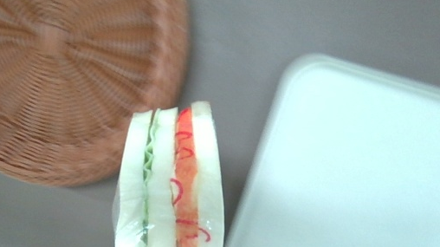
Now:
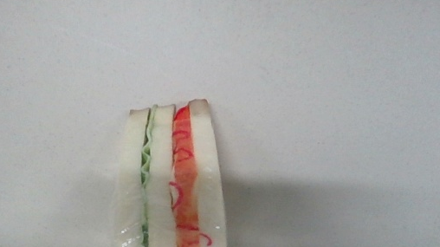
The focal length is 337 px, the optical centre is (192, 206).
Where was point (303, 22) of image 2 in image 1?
out of view
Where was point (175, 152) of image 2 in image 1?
moved
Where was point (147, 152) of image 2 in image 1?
moved
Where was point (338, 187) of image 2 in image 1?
out of view
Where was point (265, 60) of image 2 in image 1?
out of view
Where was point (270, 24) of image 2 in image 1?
out of view
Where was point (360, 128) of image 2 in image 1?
out of view
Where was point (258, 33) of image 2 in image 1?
out of view
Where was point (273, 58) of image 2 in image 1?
out of view
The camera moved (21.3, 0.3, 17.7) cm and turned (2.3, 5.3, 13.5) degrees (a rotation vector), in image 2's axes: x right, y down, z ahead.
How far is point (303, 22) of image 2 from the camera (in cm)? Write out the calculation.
Same point in image 1: out of view, so can't triangulate
Depth ≈ 18.3 cm
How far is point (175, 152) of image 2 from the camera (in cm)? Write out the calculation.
Same point in image 1: it moved, so can't triangulate
Depth ≈ 17.4 cm
